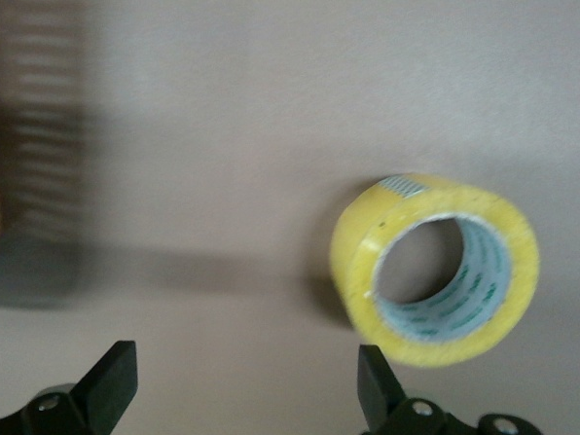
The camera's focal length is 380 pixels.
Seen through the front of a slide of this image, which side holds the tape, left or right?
Right.
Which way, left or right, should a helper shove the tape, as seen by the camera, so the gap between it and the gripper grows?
Right.
